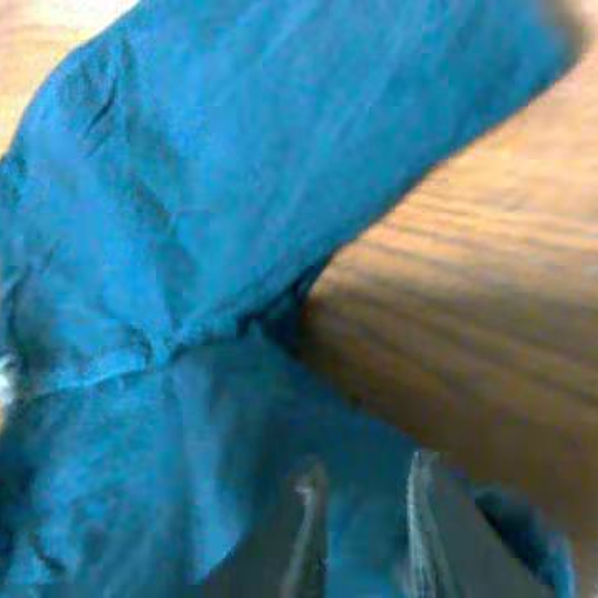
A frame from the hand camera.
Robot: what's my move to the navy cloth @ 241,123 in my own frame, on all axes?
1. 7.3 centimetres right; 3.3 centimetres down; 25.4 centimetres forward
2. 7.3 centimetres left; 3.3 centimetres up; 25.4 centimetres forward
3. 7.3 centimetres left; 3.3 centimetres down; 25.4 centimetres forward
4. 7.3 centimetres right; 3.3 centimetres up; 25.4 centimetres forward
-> 2. 7.3 centimetres left; 3.3 centimetres up; 25.4 centimetres forward
